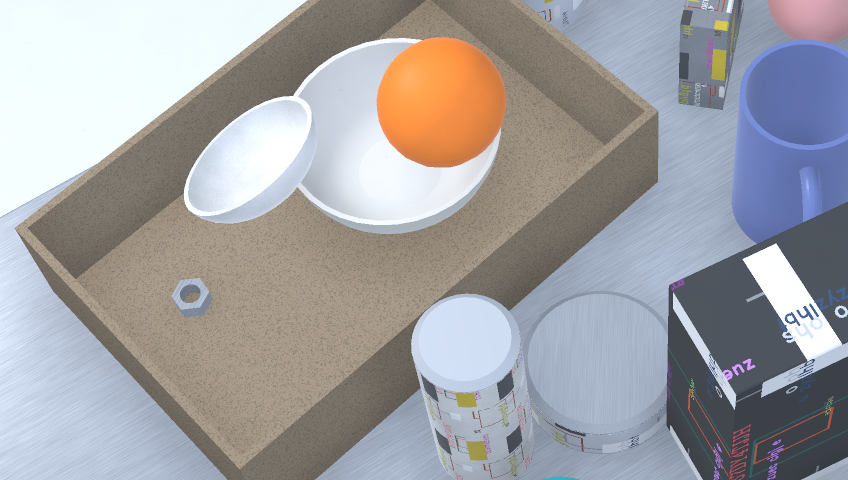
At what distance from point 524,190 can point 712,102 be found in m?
0.124

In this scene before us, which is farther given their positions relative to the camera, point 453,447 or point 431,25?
point 431,25

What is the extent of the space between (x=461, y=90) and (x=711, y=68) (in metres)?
0.160

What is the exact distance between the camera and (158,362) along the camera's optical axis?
104.0 centimetres

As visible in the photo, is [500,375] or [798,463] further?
[798,463]

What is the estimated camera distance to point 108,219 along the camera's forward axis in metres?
1.057

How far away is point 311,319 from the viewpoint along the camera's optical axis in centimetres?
104.2

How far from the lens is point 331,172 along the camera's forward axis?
1.077m

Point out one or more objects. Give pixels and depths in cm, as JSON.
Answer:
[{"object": "bowl", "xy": [253, 162], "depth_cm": 104.5}, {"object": "box", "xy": [707, 50], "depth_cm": 103.5}]

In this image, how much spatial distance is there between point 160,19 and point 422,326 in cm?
154.7

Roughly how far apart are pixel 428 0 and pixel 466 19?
38 mm

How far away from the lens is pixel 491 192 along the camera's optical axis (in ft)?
3.513

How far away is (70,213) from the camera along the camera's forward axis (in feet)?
3.370

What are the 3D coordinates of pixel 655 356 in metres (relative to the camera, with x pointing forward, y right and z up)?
(0.973, 0.123, -0.062)

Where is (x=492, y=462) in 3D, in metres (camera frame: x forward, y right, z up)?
(0.947, 0.036, -0.115)

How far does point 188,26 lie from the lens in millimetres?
2348

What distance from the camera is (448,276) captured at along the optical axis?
104.6cm

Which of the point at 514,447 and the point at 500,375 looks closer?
the point at 500,375
